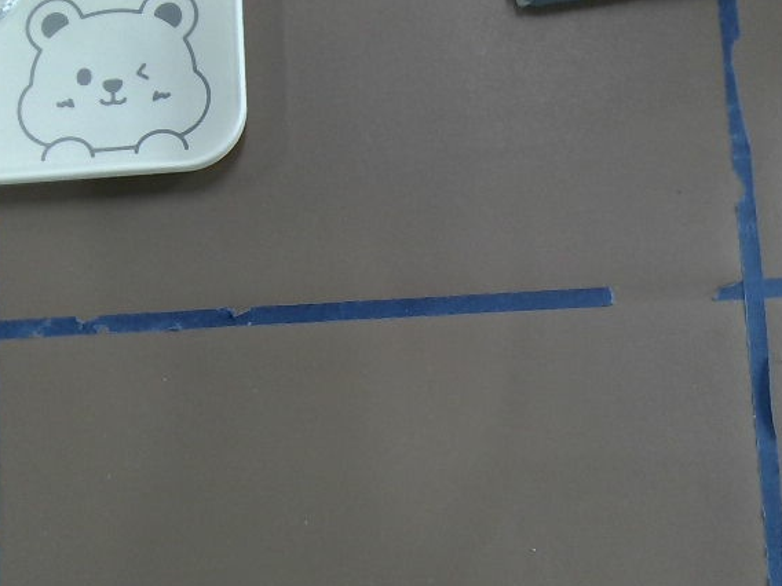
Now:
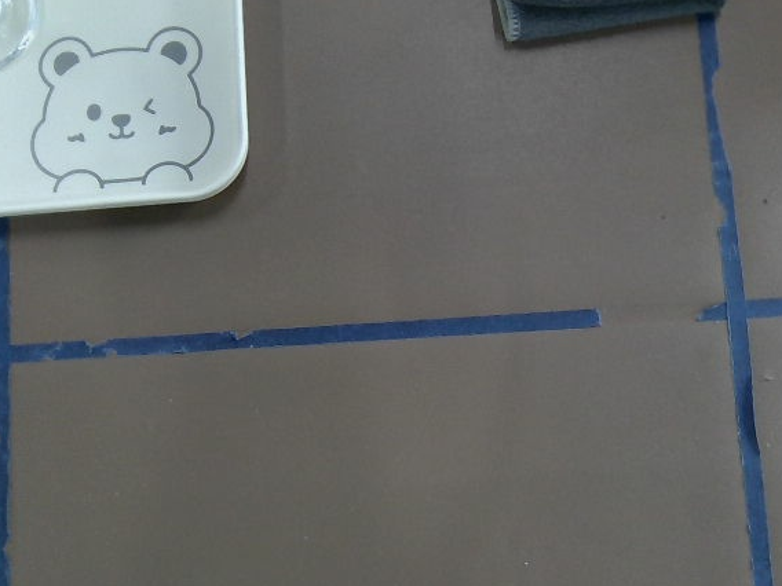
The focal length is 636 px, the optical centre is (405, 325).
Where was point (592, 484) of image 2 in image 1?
[603, 469]
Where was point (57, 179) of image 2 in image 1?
[45, 147]
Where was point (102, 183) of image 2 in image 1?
[93, 152]
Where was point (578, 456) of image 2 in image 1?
[589, 439]
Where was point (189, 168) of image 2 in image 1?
[184, 136]
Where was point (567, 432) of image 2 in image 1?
[578, 415]
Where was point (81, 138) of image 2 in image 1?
[71, 104]
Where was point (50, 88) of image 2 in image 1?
[37, 51]
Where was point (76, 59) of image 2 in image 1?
[65, 21]
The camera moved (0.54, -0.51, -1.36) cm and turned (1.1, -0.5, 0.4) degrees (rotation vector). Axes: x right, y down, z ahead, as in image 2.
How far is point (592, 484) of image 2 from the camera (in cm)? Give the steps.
In image 1: (603, 469)
Lens distortion: small
With the camera's turn undone = (603, 469) rotated by (-1.1, 0.5, -0.4) degrees = (611, 481)
Parallax in x = 611 − 592 = 19 px
Pixels from centre = 611 − 405 = 206 px
Depth = (focal length × move right − pixels from centre × move ahead) ÷ parallax = (636 × 0.54 − 206 × (-1.36)) ÷ 19 = (343.44 − (-280.16)) ÷ 19 = 623.6 ÷ 19 = 32.8 cm
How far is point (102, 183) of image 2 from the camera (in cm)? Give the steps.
In image 1: (93, 152)
Lens distortion: small
With the camera's turn undone = (93, 152) rotated by (-1.1, 0.5, -0.4) degrees = (100, 168)
Parallax in y = 168 − 183 = -15 px
Pixels from centre = 168 − 325 = -157 px
Depth = (focal length × move down − pixels from centre × move ahead) ÷ parallax = (636 × (-0.51) − (-157) × (-1.36)) ÷ (-15) = (-324.36 − 213.52) ÷ (-15) = -537.88 ÷ (-15) = 35.9 cm
